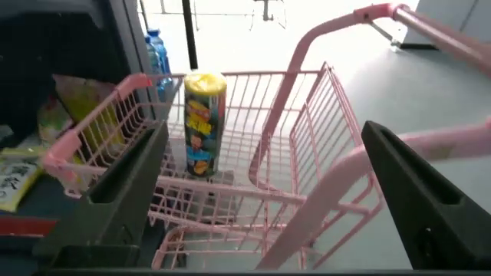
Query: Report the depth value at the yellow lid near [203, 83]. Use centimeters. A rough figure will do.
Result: Roughly 39 cm
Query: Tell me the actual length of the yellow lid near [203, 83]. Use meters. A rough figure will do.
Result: Roughly 0.06 m
